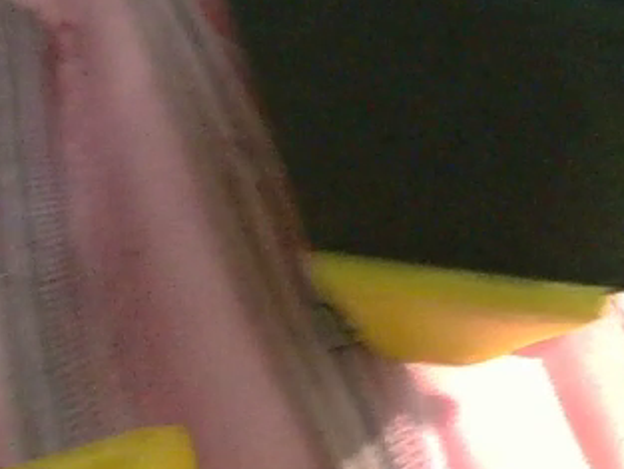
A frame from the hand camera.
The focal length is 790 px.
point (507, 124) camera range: 7.0cm
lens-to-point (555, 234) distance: 8.1cm
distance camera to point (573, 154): 7.2cm
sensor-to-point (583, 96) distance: 6.5cm
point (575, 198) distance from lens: 7.7cm
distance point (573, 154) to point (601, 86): 1.0cm
